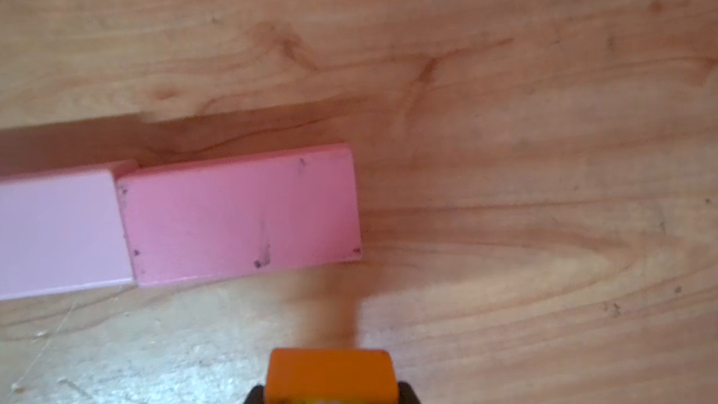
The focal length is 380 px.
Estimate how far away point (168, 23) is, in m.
0.103
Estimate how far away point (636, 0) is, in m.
0.111
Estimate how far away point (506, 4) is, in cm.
10.9
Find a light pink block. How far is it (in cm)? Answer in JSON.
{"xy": [258, 214], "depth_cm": 9.9}
